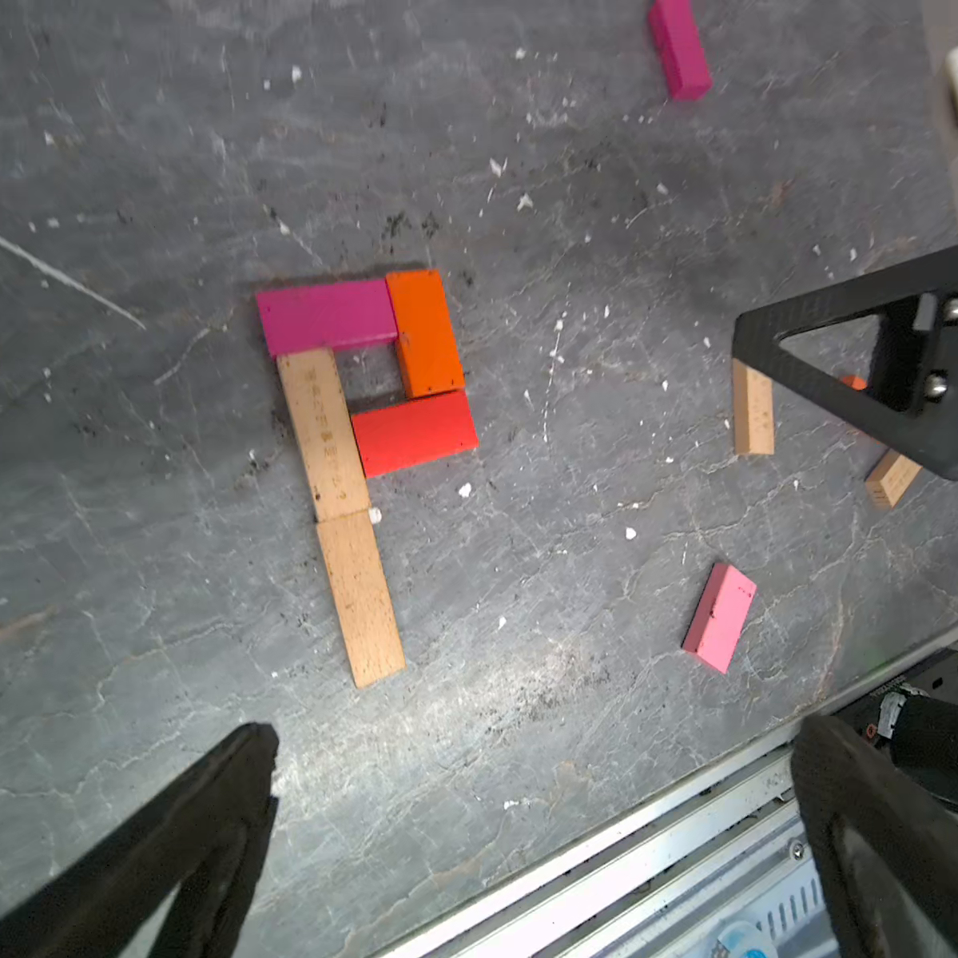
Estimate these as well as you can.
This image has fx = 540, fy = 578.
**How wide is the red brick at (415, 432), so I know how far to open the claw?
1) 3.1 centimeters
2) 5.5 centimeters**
1

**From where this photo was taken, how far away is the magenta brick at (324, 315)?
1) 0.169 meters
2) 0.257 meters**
2

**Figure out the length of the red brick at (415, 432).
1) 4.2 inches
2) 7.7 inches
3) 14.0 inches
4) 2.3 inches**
4

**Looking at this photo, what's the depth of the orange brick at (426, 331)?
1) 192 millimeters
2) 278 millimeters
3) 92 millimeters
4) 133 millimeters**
2

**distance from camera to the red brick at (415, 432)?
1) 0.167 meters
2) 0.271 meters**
2

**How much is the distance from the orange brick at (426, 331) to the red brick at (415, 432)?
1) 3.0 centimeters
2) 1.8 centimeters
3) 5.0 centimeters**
3

